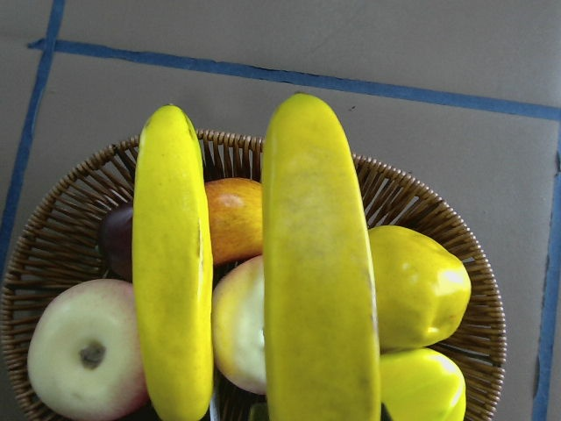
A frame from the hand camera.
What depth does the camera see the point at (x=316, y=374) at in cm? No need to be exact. 12
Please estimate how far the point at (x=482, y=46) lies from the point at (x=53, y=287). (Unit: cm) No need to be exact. 36
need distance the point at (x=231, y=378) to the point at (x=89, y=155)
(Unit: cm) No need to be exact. 20
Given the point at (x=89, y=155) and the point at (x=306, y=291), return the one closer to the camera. point at (x=306, y=291)
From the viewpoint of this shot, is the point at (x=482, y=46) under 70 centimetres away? yes
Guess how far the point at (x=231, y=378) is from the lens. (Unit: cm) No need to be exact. 22
